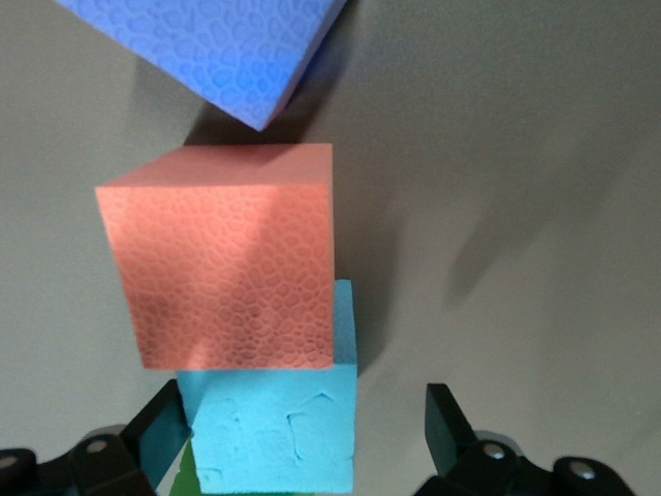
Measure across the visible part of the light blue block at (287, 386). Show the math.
True span ~ 5.8 cm
Opposite edges: (180, 387), (355, 386)
Apparent span = sqrt((355 - 180)**2 + (387 - 386)**2) = 175 px
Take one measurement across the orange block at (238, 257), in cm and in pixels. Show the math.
True span ~ 5.9 cm
Opposite edges: (115, 260), (333, 255)
Apparent span = sqrt((333 - 115)**2 + (260 - 255)**2) = 218 px
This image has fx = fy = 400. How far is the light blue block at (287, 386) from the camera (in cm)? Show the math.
Distance = focal length * true span / apparent span = 400 * 5.8 / 175 = 13.3 cm
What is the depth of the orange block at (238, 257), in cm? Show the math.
Distance = focal length * true span / apparent span = 400 * 5.9 / 218 = 10.8 cm
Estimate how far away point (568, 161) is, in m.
0.159
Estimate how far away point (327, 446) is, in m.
0.142
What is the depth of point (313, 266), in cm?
10.9
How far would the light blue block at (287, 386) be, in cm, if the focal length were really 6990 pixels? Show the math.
Distance = focal length * true span / apparent span = 6990 * 5.8 / 175 = 231.7 cm
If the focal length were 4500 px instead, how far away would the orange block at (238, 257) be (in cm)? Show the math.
Distance = focal length * true span / apparent span = 4500 * 5.9 / 218 = 121.8 cm
